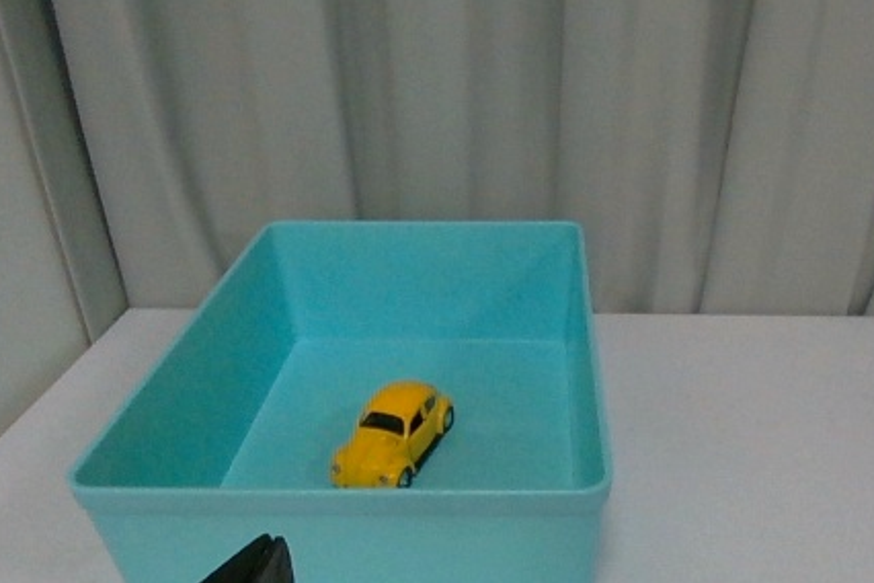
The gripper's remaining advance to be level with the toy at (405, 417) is 0.328 m.
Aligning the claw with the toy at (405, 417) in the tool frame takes 0.085 m to the left and 0.198 m down.
